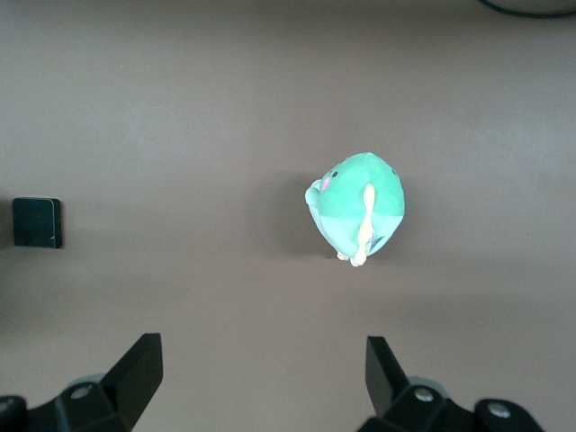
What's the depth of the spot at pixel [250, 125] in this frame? around 0.560 m
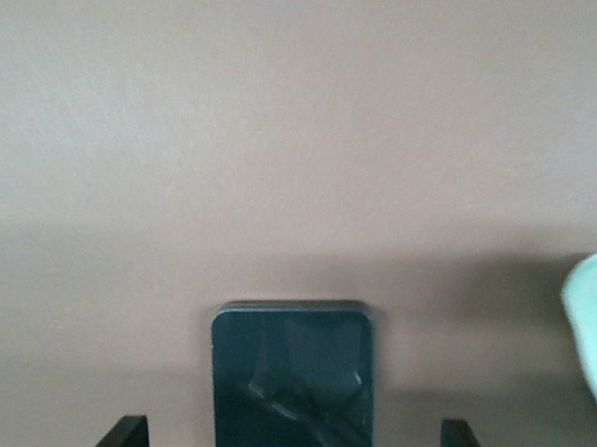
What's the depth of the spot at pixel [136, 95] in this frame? around 0.230 m
